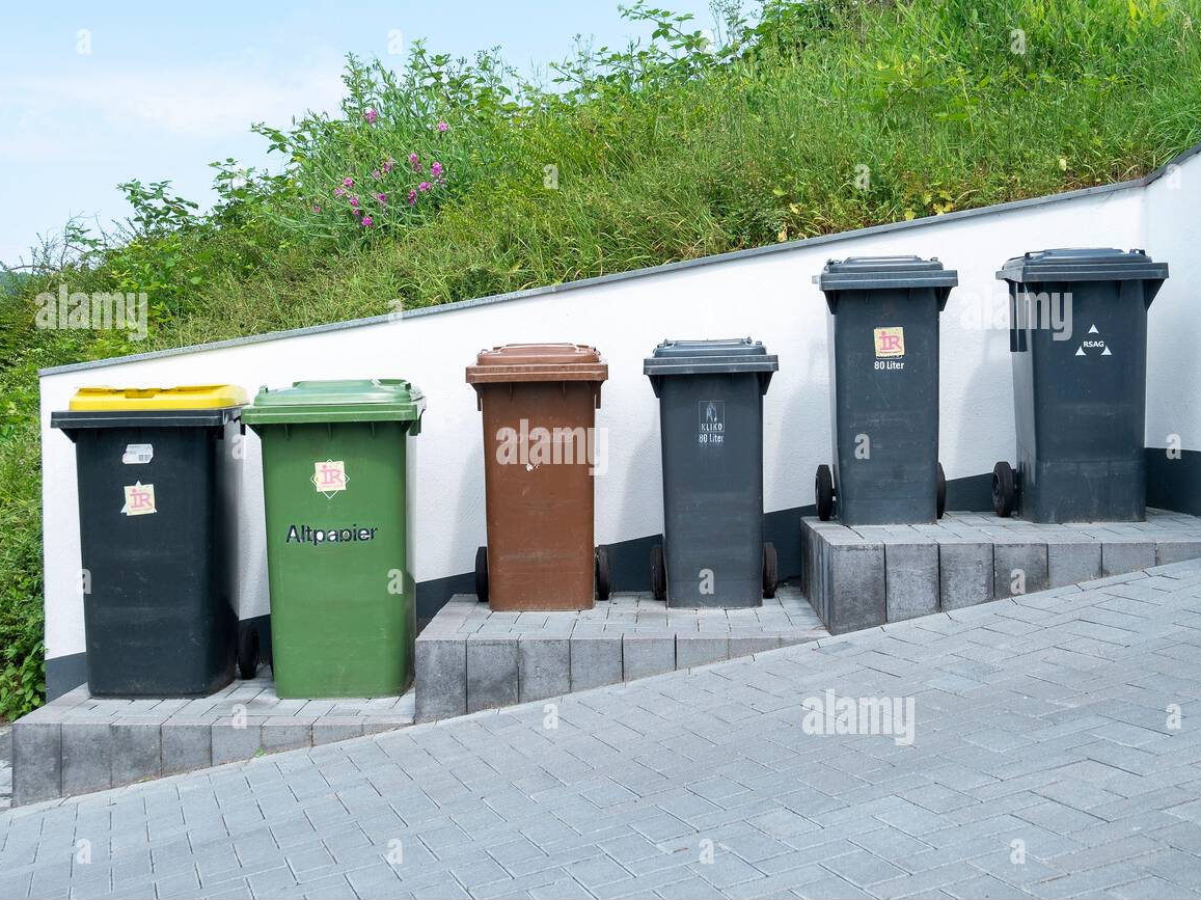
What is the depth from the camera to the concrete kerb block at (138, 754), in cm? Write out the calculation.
Opposite edges: (135, 722), (135, 783)
Actual size parallel to the image plane ≈ 26.8 cm
Apparent size = 783 − 722 = 61 px
Focal length ≈ 1230 px
Depth = focal length × actual size / apparent size = 1230 × 26.8 / 61 = 540.4 cm
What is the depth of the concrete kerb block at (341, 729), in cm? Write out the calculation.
Opposite edges: (311, 733), (361, 723)
Actual size parallel to the image plane ≈ 22.5 cm
Apparent size = √((361 − 311)² + (733 − 723)²) = 51 px
Depth = focal length × actual size / apparent size = 1230 × 22.5 / 51 = 542.6 cm
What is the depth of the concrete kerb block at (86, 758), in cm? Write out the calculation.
Opposite edges: (87, 723), (87, 793)
Actual size parallel to the image plane ≈ 31.1 cm
Apparent size = 793 − 723 = 70 px
Depth = focal length × actual size / apparent size = 1230 × 31.1 / 70 = 546.5 cm
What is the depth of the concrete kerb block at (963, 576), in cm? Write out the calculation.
Opposite edges: (966, 541), (966, 607)
Actual size parallel to the image plane ≈ 31.1 cm
Apparent size = 607 − 541 = 66 px
Depth = focal length × actual size / apparent size = 1230 × 31.1 / 66 = 579.6 cm
